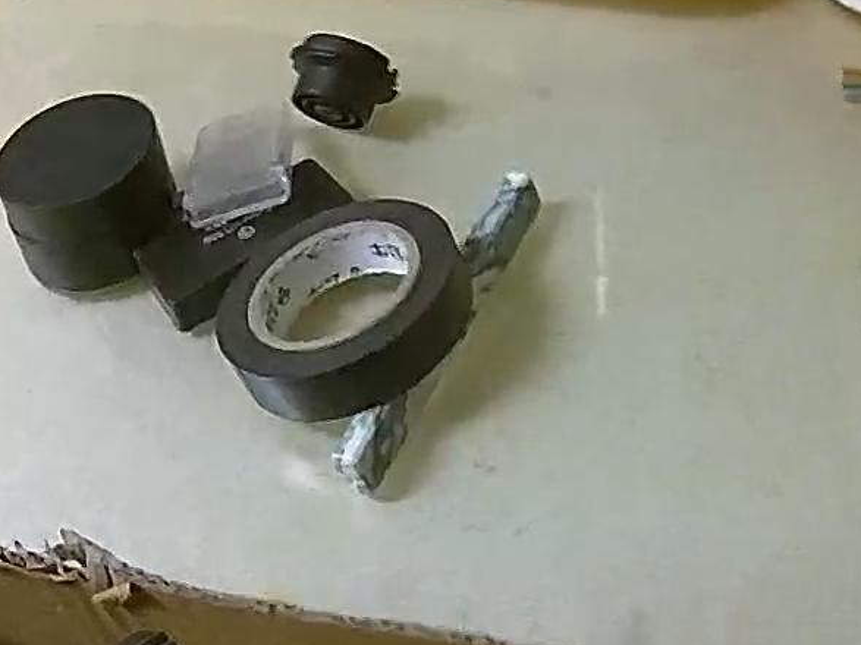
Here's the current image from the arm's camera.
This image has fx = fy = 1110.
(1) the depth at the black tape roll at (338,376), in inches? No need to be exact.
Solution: roughly 11 in
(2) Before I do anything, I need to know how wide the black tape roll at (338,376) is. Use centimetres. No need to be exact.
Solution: roughly 7 cm
